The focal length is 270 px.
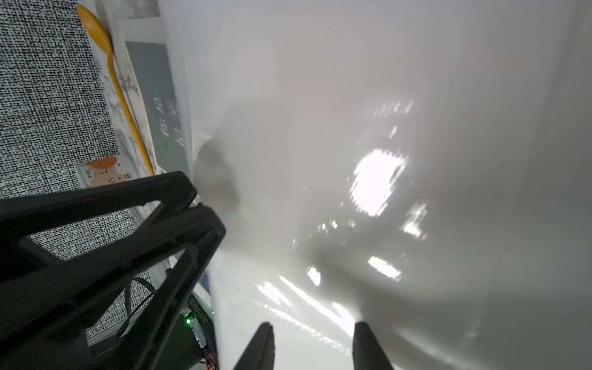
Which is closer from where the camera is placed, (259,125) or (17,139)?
(259,125)

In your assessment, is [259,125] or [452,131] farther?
[259,125]

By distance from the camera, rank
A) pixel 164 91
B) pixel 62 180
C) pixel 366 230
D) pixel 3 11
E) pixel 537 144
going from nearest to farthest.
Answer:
1. pixel 537 144
2. pixel 366 230
3. pixel 164 91
4. pixel 3 11
5. pixel 62 180

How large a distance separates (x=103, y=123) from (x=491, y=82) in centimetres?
58.9

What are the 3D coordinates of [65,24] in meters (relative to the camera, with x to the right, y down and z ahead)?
(-0.340, -0.222, 0.427)

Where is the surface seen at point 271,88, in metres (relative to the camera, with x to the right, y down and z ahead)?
(-0.007, -0.029, 0.086)

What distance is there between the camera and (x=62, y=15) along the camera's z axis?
421 millimetres

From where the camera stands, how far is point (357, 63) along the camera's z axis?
6.6cm

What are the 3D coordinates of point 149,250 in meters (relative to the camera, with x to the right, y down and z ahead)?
(-0.046, 0.020, 0.089)

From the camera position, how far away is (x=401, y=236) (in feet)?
0.262

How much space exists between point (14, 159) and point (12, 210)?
483 millimetres

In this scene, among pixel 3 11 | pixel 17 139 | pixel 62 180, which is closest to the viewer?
pixel 3 11

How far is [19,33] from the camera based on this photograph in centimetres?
40.2

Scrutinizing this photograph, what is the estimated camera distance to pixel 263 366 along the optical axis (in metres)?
0.078

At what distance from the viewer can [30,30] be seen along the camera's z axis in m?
0.407

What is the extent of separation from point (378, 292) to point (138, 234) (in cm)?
8.2

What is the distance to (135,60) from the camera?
22.7 cm

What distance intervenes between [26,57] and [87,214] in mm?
468

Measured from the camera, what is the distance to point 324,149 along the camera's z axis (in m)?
0.081

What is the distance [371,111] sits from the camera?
0.068 meters

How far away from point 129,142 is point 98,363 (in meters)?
0.350

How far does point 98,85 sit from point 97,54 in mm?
118
